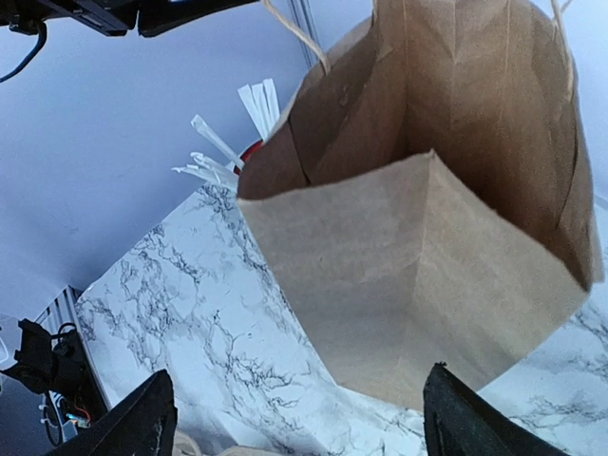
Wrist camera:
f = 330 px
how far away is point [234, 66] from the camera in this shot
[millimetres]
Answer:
roughly 594 millimetres
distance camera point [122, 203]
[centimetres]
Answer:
roughly 56.8 centimetres
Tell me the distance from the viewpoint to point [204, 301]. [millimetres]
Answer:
roughly 450 millimetres
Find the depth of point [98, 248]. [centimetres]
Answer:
roughly 57.2 centimetres
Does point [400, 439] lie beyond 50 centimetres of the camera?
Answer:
no
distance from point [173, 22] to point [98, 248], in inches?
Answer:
roughly 21.6 inches
